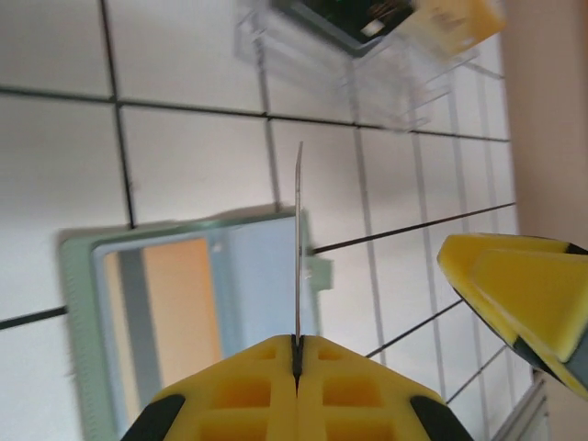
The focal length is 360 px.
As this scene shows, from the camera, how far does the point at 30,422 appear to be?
0.156 m

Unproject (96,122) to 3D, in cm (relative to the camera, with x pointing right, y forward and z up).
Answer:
(-9.7, 18.0, 5.0)

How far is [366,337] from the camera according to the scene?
311 millimetres

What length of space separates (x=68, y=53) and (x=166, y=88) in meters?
0.049

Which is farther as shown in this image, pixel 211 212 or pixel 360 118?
pixel 360 118

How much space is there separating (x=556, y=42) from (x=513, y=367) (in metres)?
0.511

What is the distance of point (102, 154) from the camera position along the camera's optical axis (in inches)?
7.11

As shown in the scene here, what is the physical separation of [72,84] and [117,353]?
5.18 inches

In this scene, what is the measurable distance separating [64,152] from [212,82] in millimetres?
96

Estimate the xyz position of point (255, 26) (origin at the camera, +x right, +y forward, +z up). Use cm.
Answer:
(-2.5, 24.7, 13.4)

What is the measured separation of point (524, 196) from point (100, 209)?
0.656 meters

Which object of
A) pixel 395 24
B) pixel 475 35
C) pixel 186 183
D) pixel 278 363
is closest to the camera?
pixel 278 363

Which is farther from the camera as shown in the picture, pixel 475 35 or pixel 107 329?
pixel 475 35

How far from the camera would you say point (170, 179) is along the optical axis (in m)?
0.204

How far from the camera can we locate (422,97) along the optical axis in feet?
1.301

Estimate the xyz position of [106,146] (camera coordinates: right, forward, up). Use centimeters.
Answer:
(-9.4, 18.2, 3.8)

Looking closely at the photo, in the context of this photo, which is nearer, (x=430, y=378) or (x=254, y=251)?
(x=254, y=251)

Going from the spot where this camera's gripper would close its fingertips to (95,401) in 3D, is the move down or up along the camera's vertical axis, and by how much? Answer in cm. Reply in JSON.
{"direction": "down", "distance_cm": 5.0}

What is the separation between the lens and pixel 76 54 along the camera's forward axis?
0.575 ft

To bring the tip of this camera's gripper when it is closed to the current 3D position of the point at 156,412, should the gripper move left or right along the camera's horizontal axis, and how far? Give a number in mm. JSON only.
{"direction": "left", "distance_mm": 23}

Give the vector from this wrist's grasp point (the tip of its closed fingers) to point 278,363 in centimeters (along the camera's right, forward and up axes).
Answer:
(-0.4, -1.8, 0.5)

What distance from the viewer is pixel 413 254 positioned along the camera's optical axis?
1.214 ft

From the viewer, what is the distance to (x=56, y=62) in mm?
169

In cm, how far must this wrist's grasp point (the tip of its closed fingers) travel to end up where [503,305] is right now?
8.5

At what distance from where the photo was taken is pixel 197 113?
0.217 meters

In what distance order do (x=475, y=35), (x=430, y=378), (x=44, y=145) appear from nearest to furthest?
(x=44, y=145) → (x=475, y=35) → (x=430, y=378)
